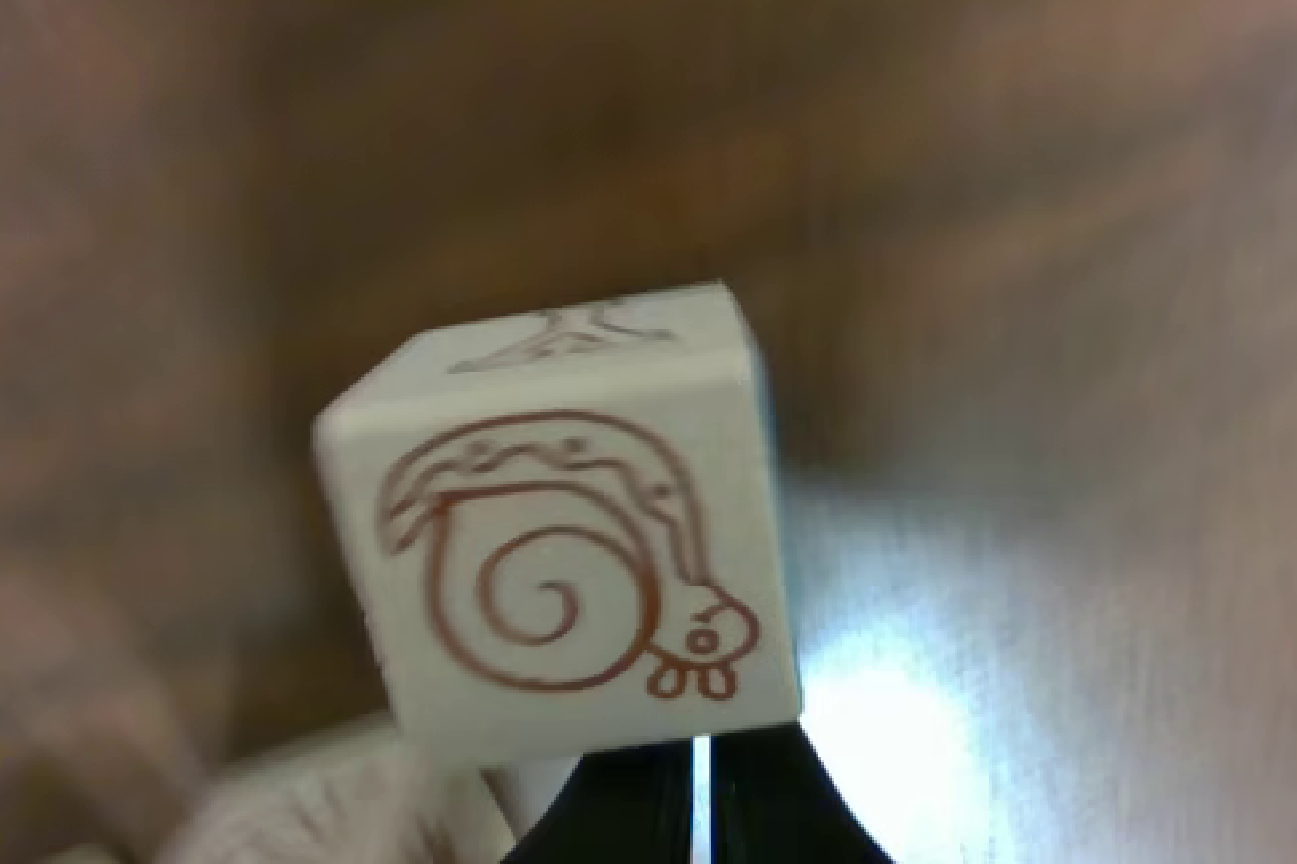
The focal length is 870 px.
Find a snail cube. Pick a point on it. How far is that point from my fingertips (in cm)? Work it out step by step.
Where the fingertips would meet: pixel (688, 690), depth ~ 9.5 cm
Snail cube: pixel (560, 557), depth ~ 6.1 cm
Forward = object depth - fingertip depth = 6.1 - 9.5 = -3.4 cm
Right of the fingertips ~ -0.9 cm
Down from the fingertips ~ -2.1 cm
Total distance = sqrt(forward**2 + right**2 + down**2) = sqrt((-3.4)**2 + (-0.9)**2 + (-2.1)**2) = 4.1 cm
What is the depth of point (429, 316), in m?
0.087
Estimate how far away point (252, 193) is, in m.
0.083
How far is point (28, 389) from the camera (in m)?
0.087
